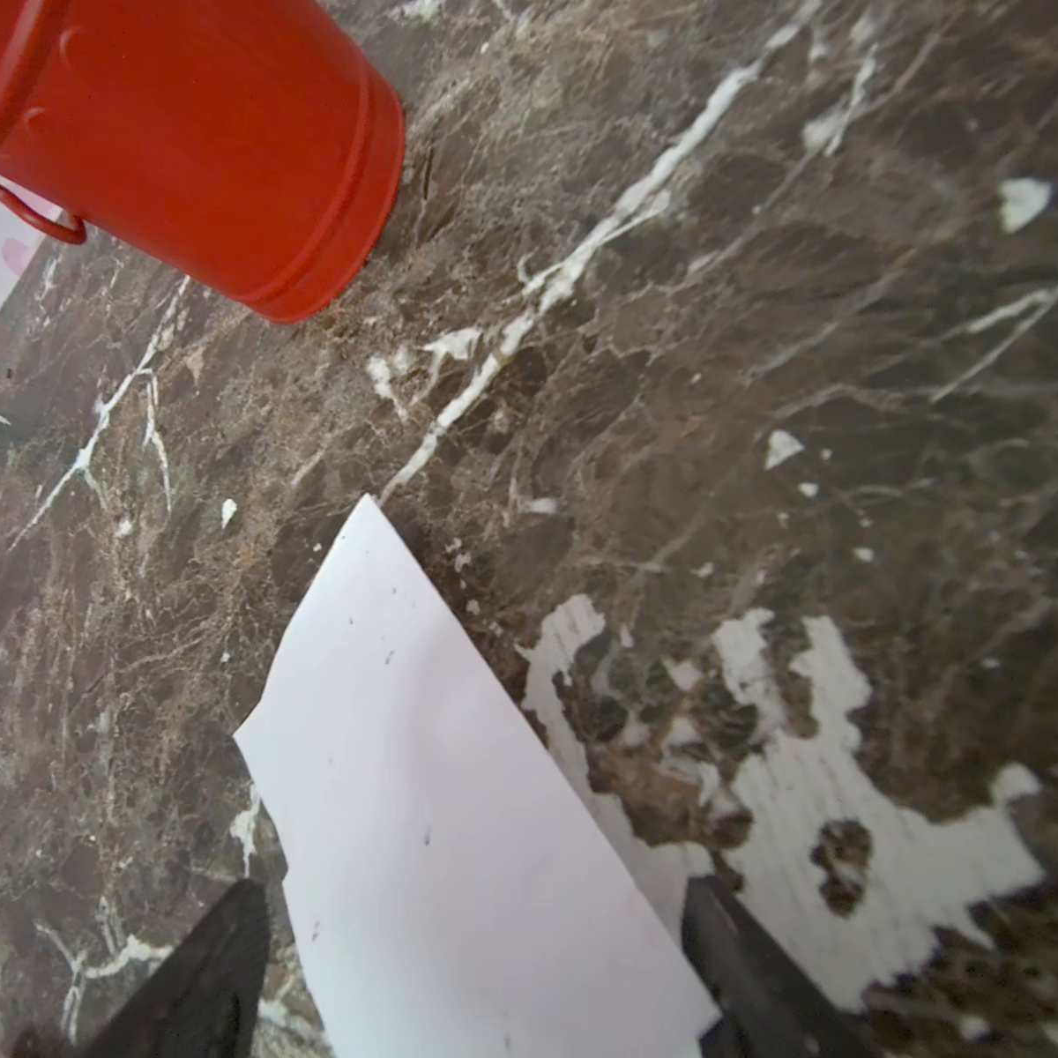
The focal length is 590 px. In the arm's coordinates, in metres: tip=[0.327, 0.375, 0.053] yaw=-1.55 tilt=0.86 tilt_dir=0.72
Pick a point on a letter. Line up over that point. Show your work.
Letter: at (453, 825)
Where the gripper would land: (571, 812)
Error right in the picture ≈ -0.027 m
Error up in the picture ≈ -0.005 m
Picture right, in the arm's axes = (cos(yaw), sin(yaw)) = (cos(-1.55), sin(-1.55)) = (0.021, -1.000)
Picture up, in the arm's axes = (-sin(yaw), cos(yaw)) = (1.000, 0.021)
Move = error right · picture right + error up · picture up = -0.027 · (0.021, -1.000) + (-0.005) · (1.000, 0.021) = (-0.006, 0.027) m
New position = tip + move = (0.327, 0.375) + (-0.006, 0.027) = (0.321, 0.402) m
Length of the move = √((-0.006)² + 0.027²) = 0.028 m
Lined up already (within 0.02 m)? 0.028 ≥ 0.02, so no
